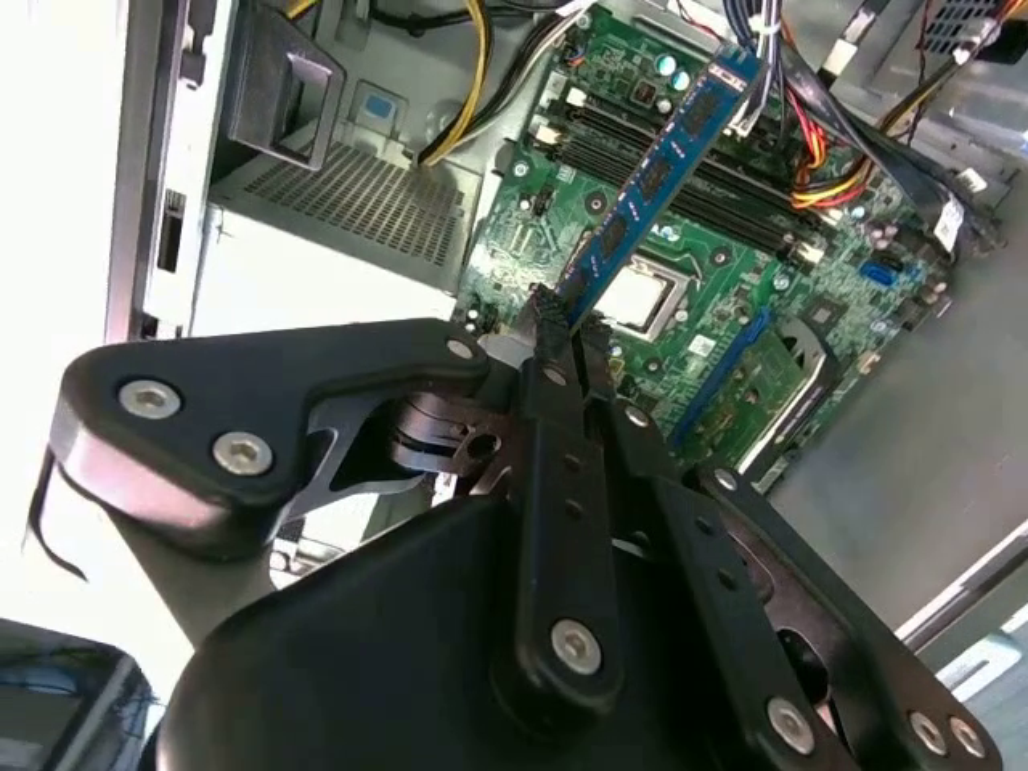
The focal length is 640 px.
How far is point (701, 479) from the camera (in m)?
0.114
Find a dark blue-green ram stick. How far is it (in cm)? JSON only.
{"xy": [723, 87], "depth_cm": 13.6}
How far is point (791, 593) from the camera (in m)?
0.099
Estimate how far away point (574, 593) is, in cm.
7.0
